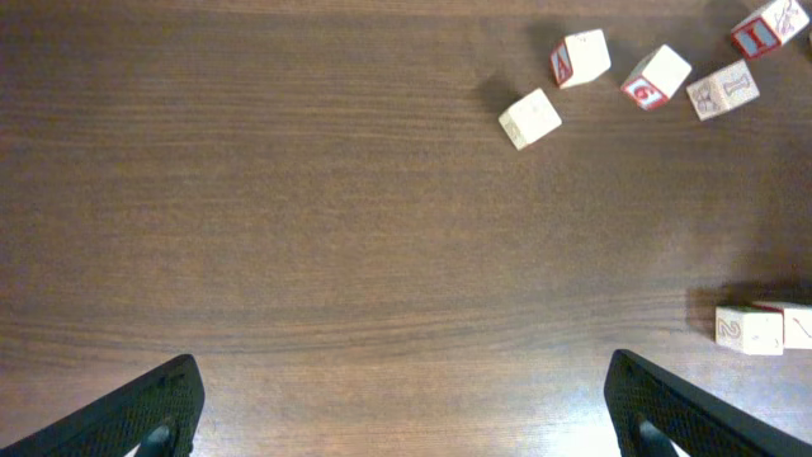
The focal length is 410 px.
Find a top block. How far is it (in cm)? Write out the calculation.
Position in the image: (579, 57)
Opposite edges: (573, 34), (586, 82)
Span in pixels = √((586 − 573)² + (82 − 34)²) = 50 px
Actual span ≈ 3.7 cm
Depth = focal length × actual span ÷ span in pixels = 410 × 3.7 ÷ 50 = 30.3 cm
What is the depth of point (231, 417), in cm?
31.5
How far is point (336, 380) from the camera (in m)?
0.321
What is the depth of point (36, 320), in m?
0.309
